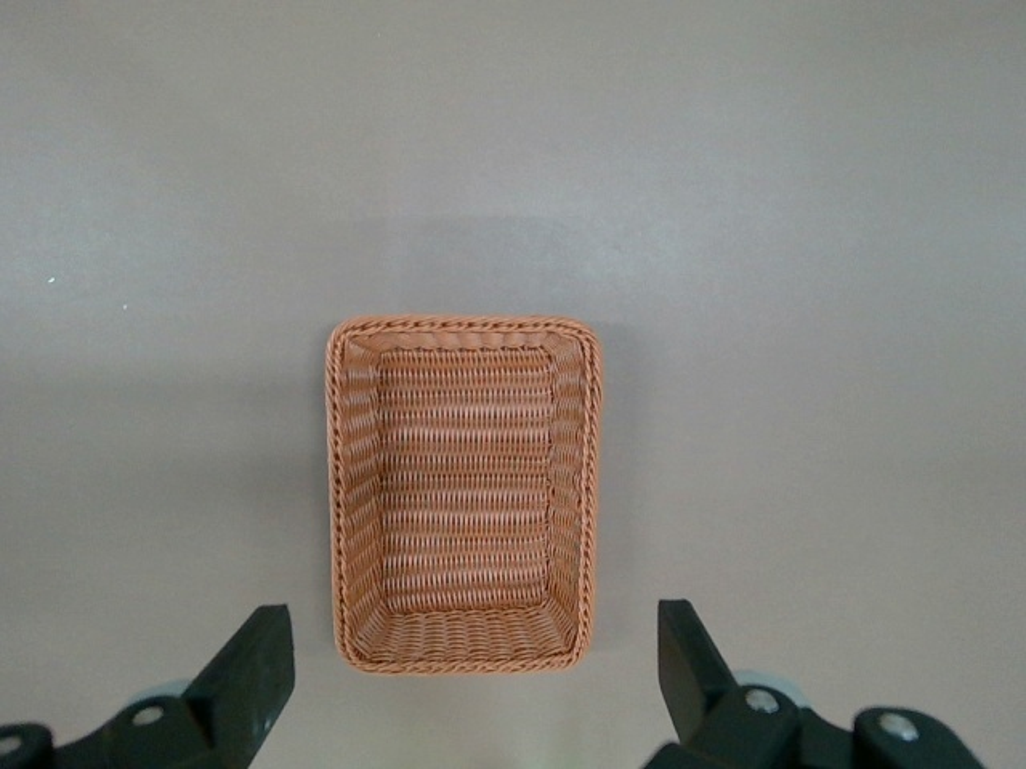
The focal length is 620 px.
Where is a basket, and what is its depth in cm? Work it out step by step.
Position in the image: (465, 417)
Endpoints: (463, 318), (463, 672)
Span in pixels = 672 - 318 = 354 px
Real span ~ 33.7 cm
Depth = focal length * real span / span in pixels = 620 * 33.7 / 354 = 59.0 cm
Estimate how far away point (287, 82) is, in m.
0.57
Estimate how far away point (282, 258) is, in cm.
59.0
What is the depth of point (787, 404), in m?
0.63
